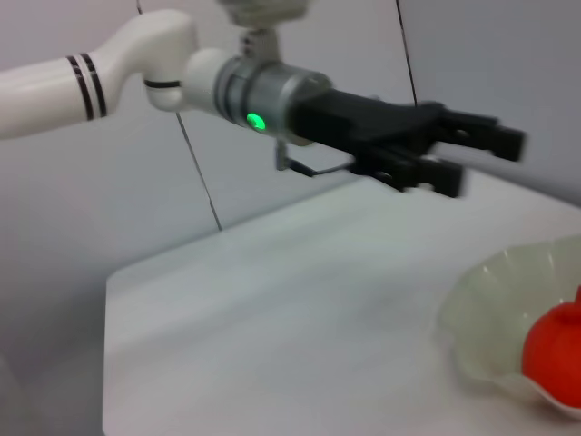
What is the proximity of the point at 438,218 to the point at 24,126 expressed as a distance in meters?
0.522

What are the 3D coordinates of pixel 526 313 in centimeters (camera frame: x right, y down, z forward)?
(21.1, 8.7, 50.9)

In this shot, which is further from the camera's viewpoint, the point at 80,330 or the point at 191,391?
the point at 80,330

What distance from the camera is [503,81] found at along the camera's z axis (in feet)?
2.487

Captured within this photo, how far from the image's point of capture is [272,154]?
91.8cm

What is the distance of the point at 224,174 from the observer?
90.0 cm

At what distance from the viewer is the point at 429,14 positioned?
33.07 inches

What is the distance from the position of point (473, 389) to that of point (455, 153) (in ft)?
1.825

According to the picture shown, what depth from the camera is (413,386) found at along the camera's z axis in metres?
0.479

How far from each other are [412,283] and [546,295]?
0.150 meters

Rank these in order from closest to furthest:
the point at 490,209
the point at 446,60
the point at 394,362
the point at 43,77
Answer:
1. the point at 43,77
2. the point at 394,362
3. the point at 490,209
4. the point at 446,60

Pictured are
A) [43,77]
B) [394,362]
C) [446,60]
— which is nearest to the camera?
[43,77]

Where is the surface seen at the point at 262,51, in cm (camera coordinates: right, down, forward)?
(-2.7, -13.5, 44.2)

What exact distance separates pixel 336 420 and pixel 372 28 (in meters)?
0.651

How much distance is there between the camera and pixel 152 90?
1.607 ft

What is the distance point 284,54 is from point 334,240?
308mm

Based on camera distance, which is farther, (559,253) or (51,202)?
(51,202)

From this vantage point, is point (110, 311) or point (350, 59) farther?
point (350, 59)

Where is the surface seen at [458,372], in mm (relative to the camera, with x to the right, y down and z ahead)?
(141, 133, 480)

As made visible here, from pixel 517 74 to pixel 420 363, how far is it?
1.411ft

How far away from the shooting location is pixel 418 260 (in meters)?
0.669

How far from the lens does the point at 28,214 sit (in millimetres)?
812

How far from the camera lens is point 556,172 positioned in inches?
28.93
